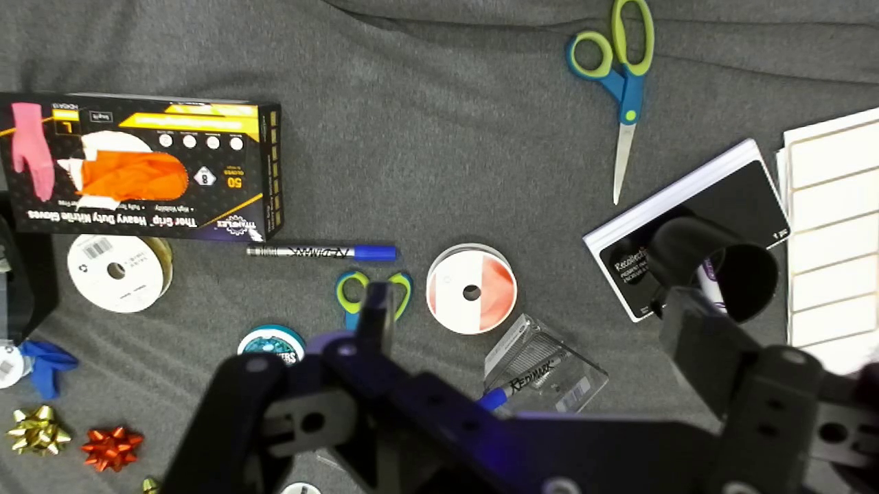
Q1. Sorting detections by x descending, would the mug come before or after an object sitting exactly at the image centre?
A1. before

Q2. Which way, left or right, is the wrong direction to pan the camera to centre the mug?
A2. left

